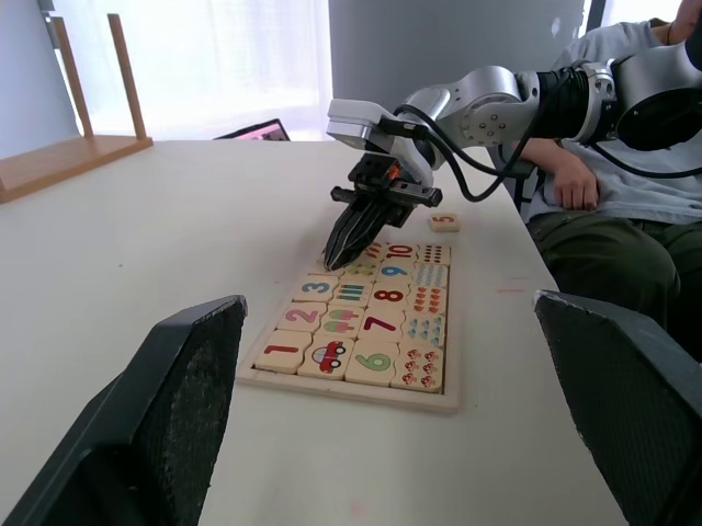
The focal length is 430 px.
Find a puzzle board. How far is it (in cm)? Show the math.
Position in the image: (357, 333)
Edge pixels: (268, 323), (446, 328)
Apparent size = √((446 - 268)² + (328 - 323)²) = 178 px
Physical size ≈ 12.2 cm
Distance from the camera = focal length · physical size / apparent size = 430 · 12.2 / 178 = 29.5 cm
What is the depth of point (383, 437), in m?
0.218
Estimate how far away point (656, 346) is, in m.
0.067
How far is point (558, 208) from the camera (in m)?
0.976
